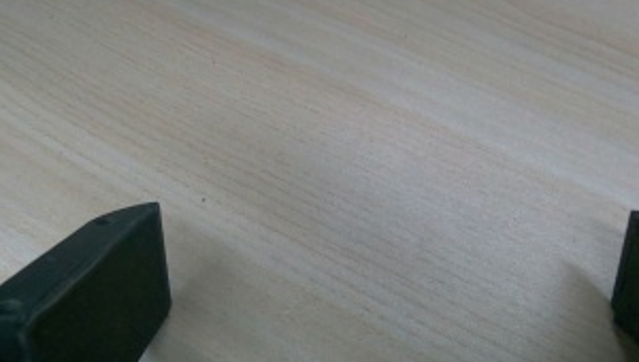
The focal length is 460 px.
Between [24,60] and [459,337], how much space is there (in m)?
0.156

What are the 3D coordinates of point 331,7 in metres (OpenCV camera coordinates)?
(0.004, -0.061, 0.164)

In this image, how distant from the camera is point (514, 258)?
11.4 centimetres

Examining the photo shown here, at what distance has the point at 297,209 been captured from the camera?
0.406 ft

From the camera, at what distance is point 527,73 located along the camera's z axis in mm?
146

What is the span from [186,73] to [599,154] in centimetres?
12.7

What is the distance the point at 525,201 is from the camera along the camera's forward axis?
12.2cm

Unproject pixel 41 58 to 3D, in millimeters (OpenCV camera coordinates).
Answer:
(-89, -39, 155)

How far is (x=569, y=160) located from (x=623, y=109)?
29 millimetres

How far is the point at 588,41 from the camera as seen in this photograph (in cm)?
15.2

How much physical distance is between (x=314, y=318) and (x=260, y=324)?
0.041 ft

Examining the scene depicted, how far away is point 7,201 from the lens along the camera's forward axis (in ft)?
0.421

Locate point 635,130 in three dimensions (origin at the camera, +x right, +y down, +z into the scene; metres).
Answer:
(0.095, -0.015, 0.133)

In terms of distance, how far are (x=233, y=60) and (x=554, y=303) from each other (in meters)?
0.118

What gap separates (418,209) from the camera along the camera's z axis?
12.2 cm

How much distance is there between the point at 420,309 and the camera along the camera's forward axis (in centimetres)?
10.9

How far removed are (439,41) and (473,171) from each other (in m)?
0.052

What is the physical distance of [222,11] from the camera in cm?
16.5
